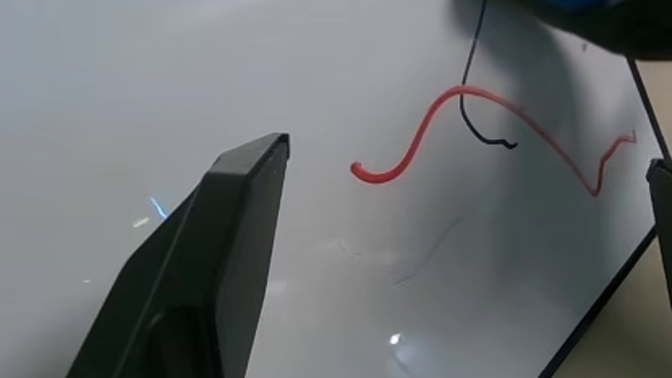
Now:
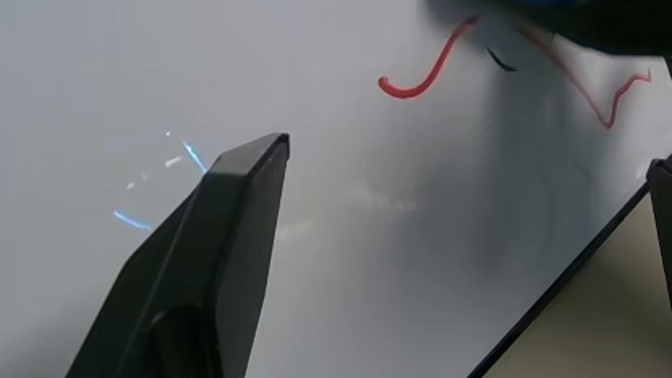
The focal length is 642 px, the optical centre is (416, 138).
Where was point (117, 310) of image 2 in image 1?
on the gripper
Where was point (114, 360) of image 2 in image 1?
on the gripper
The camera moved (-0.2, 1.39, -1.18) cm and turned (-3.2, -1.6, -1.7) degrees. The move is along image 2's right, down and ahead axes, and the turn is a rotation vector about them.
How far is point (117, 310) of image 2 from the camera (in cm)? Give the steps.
Same point in image 1: it moves with the camera, so can't triangulate
Estimated depth ~ 7.4 cm
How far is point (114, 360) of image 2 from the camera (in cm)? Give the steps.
Same point in image 1: it moves with the camera, so can't triangulate
Estimated depth ~ 6.8 cm
